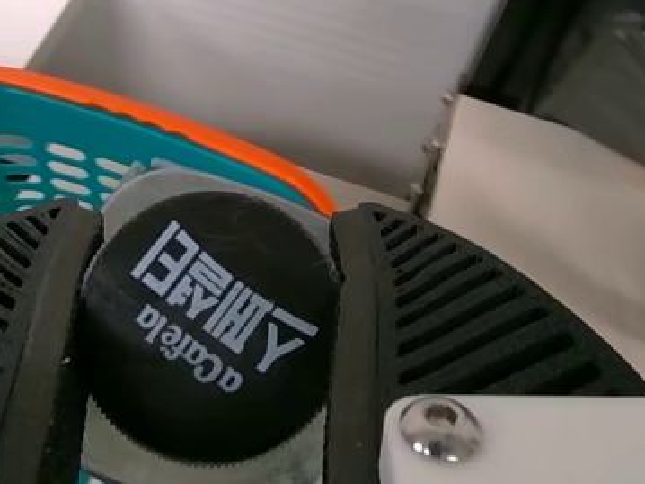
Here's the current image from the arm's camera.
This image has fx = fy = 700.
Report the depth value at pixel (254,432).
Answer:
10.1cm
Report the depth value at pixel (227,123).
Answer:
87.4cm
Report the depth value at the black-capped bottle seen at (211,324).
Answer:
9.9cm
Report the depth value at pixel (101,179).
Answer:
44.2cm
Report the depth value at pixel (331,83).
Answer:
76.1cm
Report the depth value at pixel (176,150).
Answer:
39.7cm
